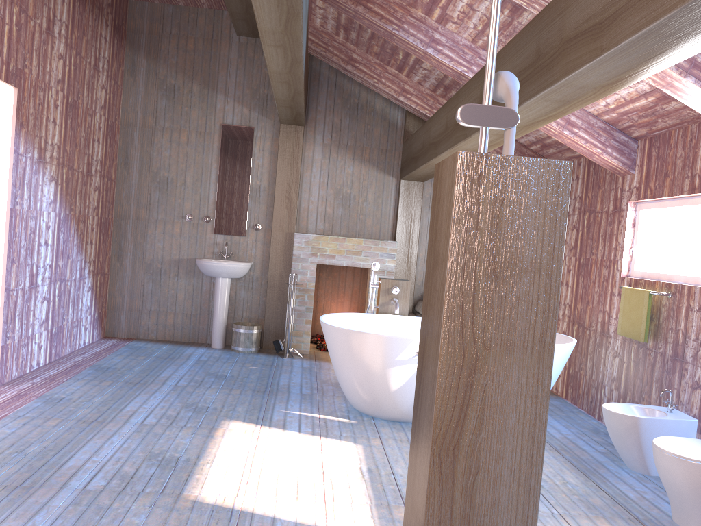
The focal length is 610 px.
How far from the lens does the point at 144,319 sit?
6.65 metres

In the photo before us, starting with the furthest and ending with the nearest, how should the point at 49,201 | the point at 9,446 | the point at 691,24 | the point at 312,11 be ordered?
1. the point at 312,11
2. the point at 49,201
3. the point at 9,446
4. the point at 691,24

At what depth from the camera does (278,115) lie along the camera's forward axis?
20.2ft

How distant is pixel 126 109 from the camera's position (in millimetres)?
6546

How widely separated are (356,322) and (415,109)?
234 centimetres

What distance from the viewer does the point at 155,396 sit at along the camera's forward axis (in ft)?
14.7

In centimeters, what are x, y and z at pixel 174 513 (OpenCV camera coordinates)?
(-78, 110, 268)

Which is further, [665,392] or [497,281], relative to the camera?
[665,392]

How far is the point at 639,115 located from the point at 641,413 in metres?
2.02

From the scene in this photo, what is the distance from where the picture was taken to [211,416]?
162 inches

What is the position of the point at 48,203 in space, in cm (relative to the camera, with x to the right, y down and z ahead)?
(-247, -49, 497)

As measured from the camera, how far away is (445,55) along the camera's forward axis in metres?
4.52

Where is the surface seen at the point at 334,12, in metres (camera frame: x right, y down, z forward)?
(-0.14, -2.23, 5.42)

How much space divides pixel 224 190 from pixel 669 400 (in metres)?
4.71

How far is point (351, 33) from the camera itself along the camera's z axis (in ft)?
18.7

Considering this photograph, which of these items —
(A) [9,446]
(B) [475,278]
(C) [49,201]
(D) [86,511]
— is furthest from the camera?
(C) [49,201]

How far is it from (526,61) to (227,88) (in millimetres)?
4408

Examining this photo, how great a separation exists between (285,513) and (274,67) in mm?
3027

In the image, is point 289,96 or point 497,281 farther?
point 289,96

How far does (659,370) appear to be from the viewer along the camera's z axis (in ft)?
13.4

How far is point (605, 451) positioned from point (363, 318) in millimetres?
2104

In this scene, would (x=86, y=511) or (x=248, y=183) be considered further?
(x=248, y=183)

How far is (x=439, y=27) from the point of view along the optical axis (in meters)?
4.51
